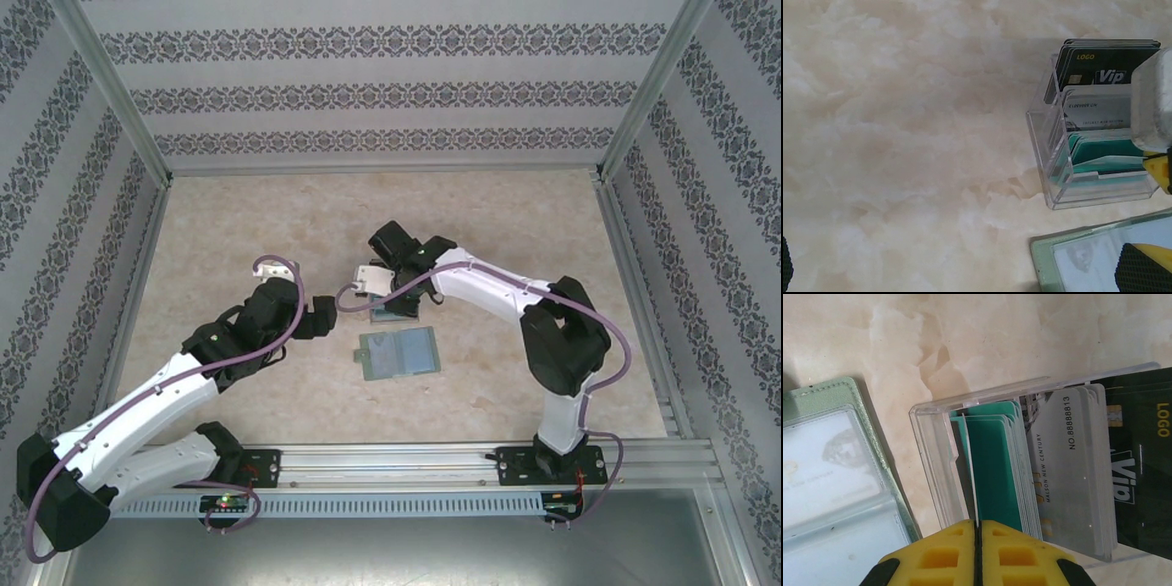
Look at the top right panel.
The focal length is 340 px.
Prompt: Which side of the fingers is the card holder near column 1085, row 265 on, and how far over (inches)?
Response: Right 4 inches

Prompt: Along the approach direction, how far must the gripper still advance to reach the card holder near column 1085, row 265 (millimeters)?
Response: About 129 millimeters

